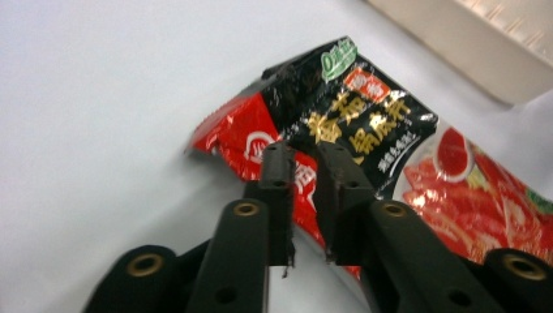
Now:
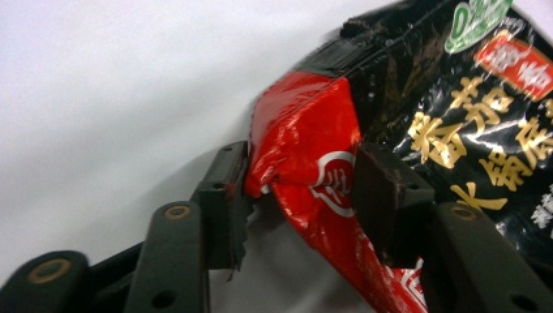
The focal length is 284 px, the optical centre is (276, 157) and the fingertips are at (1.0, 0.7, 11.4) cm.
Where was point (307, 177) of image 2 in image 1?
[240, 146]
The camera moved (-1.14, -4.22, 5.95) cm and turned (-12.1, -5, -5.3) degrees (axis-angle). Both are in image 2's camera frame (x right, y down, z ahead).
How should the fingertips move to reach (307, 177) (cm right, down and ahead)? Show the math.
In image 1: (240, 146)
Lens distortion: small
Without the rotation = (240, 146) rotated by (12.1, 5, 5.3) degrees = (268, 83)
Disparity in y = 83 - 177 = -94 px
Pixels from centre = 83 - 157 = -74 px
Depth = (focal length · move down - pixels from centre · move ahead) / disparity = (284 · (-4.22) - (-74) · 5.95) / (-94) = (-1198.48 - (-440.3)) / (-94) = -758.18 / (-94) = 8.1 cm
Right of the camera = (x - centre x) · depth / focal length = (307 - 276) · 8.1 / 284 = 0.9 cm
Down from the camera = (y - centre y) · depth / focal length = (177 - 157) · 8.1 / 284 = 0.6 cm
Offset = (right, down, depth) - fingertips = (0.9, 0.6, 8.1) - (1.0, 0.7, 11.4) = (-0.1, -0.1, -3.3) cm
Between the fingers? maybe
